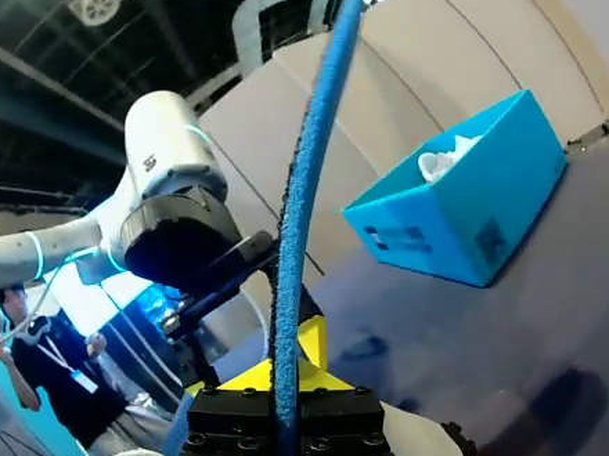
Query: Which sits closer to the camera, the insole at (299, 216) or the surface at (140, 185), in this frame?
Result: The insole at (299, 216)
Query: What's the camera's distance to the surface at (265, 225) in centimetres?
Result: 187 cm
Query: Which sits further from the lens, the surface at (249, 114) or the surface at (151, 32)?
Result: The surface at (151, 32)
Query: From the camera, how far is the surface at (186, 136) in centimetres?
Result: 28 cm
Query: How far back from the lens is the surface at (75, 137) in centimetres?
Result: 379 cm
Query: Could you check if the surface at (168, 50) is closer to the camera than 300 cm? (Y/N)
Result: N
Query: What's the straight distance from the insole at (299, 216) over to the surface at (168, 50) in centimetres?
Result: 568 cm
